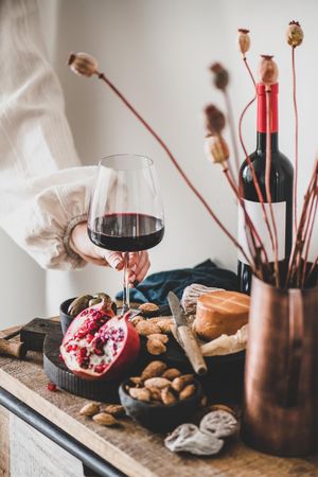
### Give me the longest visible dimension of the wine bottle near (x=276, y=190). A rough figure will do. Tell me briefly.
1 ft, roughly.

### width check, the wine glass near (x=126, y=209) vs 0.2 ft: is it wider
Write 1 for yes and 0 for no.
1

### Is the width of the wine bottle near (x=276, y=190) above 0.11 ft? Write 1 for yes and 0 for no.
1

### How far away does the wine glass near (x=126, y=209) sit from the point where this was shot? A rough figure will do. Tell me briefly.
Roughly 5 ft.

